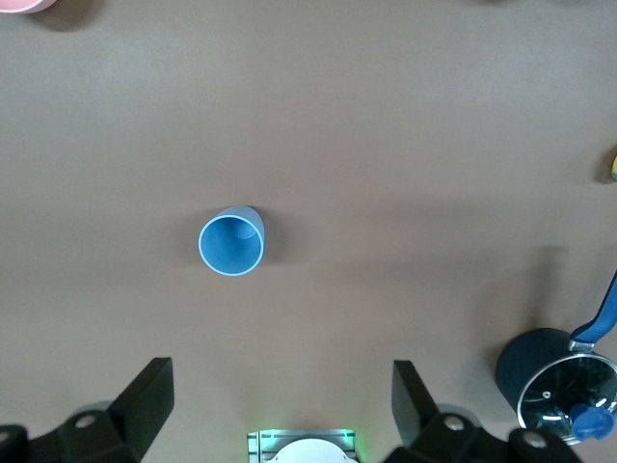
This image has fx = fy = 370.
How big a vertical shift, in the tool frame, aims the gripper at the blue cup at (232, 240) (inches)?

up by 0.2 inches

How far forward along the approach axis does the blue cup at (232, 240) sit relative to the gripper's fingertips?
[A] 15.1 inches [B] 31.8 inches [C] 7.2 inches

A

Sideways distance, fingertips to the blue cup at (232, 240)?
[A] left by 3.9 inches [B] right by 3.9 inches

A

